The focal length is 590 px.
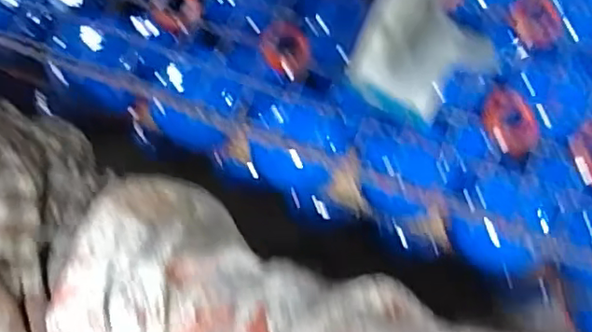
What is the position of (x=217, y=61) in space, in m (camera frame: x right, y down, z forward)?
(-0.069, -0.092, 0.518)

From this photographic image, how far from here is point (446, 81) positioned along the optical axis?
0.510 m

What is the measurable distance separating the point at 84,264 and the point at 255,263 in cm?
10.3

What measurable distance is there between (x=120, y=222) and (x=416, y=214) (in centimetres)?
28.5

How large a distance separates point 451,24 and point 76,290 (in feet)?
1.237

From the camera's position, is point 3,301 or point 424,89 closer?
point 3,301

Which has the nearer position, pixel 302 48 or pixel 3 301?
pixel 3 301

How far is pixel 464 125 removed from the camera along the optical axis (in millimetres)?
509

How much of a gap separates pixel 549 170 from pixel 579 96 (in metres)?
0.074

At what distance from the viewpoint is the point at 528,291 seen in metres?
0.626

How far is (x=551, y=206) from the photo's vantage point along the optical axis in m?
0.496

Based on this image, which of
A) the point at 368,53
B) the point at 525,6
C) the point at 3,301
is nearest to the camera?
the point at 3,301

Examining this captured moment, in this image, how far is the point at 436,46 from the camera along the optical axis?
0.511 m

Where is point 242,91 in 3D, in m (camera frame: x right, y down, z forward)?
(-0.046, -0.064, 0.513)

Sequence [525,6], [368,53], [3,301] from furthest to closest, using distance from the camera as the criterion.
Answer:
[525,6] → [368,53] → [3,301]

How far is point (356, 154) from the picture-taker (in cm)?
51.4

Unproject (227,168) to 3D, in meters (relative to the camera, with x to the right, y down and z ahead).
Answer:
(-0.076, 0.002, 0.654)

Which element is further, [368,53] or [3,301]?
[368,53]

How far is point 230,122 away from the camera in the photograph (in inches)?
20.06

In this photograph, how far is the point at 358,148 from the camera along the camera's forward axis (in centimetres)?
51.3

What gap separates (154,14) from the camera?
53.2cm

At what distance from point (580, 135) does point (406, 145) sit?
154mm
